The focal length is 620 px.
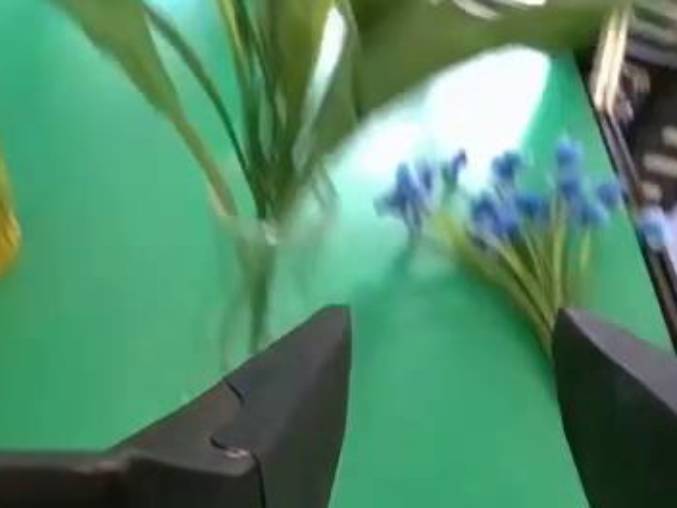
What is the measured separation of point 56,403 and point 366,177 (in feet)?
0.88

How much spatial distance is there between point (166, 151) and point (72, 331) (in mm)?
162

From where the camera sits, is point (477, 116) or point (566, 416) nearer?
point (566, 416)

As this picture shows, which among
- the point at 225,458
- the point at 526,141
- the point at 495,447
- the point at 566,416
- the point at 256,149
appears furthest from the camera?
the point at 526,141

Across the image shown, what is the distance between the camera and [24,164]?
416 mm

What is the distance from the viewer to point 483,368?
39.0cm

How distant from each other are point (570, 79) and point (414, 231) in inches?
14.91

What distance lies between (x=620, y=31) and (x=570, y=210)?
0.32 metres

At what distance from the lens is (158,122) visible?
0.47m

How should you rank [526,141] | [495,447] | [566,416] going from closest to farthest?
1. [566,416]
2. [495,447]
3. [526,141]

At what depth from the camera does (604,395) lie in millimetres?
75

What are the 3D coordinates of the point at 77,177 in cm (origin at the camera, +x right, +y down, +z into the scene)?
(-17.1, -5.0, 41.9)

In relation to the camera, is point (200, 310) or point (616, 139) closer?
point (200, 310)

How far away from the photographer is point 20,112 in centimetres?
44.8

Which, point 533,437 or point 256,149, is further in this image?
point 533,437

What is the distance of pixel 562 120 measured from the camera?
626mm

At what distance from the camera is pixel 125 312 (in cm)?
35.9

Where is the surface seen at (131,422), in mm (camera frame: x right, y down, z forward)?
(-102, 83, 318)

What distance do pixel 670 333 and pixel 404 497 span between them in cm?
25.1

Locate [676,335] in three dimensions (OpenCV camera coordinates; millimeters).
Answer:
(245, 59, 437)

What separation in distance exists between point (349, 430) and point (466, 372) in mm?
88

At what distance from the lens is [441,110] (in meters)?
0.58

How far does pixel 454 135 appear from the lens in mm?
558
